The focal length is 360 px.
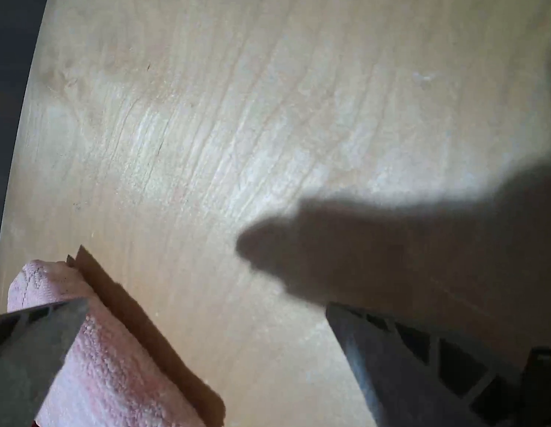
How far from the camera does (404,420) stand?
76 mm

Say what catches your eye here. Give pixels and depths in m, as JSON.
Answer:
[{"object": "pink towel", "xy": [116, 414], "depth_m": 0.163}]

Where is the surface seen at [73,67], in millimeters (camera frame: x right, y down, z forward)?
(-161, -121, 262)

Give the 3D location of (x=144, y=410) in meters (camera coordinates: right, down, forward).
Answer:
(-0.060, 0.096, 0.161)

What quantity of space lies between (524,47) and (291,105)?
0.256 feet

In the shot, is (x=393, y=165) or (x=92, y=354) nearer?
(x=393, y=165)

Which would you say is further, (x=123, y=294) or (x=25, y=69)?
(x=25, y=69)

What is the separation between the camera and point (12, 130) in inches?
31.68

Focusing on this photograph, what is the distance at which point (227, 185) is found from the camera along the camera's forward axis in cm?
16.0

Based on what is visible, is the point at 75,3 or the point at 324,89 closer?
the point at 324,89

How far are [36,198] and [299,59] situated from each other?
0.300m

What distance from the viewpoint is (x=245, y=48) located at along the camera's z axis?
0.155 m

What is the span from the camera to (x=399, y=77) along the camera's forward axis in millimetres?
119

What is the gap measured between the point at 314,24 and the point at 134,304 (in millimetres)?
180

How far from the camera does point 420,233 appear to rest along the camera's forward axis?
0.117 m

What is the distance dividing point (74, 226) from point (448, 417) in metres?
0.271

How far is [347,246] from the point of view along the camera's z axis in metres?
0.131

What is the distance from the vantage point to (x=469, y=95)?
0.353 feet
